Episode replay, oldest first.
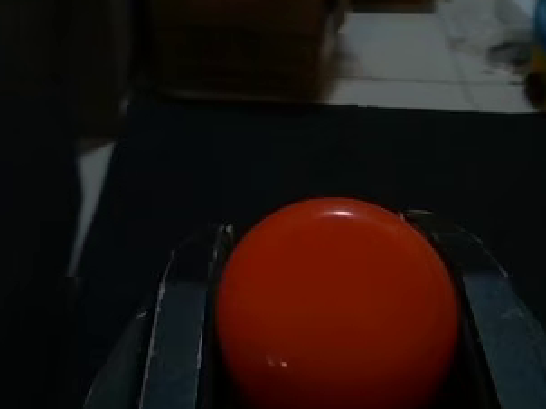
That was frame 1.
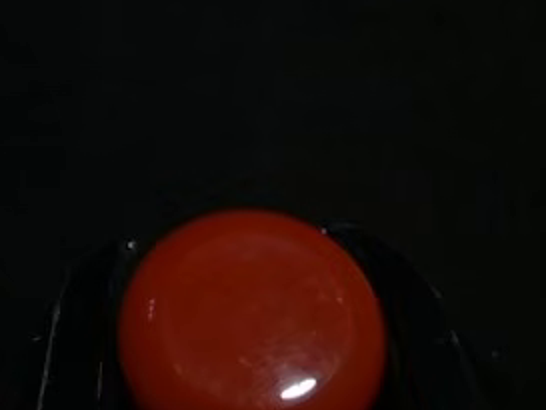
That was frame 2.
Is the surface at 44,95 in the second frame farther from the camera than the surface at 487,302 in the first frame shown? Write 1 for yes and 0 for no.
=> 1
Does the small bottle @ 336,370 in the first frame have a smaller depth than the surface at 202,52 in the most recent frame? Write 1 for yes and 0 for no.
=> 1
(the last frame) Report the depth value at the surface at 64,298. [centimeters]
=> 8.4
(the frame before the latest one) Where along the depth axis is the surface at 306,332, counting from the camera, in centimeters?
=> 7.4
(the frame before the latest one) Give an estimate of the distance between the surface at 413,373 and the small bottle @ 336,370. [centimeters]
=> 0.8
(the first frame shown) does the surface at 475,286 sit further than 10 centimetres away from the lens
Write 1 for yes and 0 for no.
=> 0
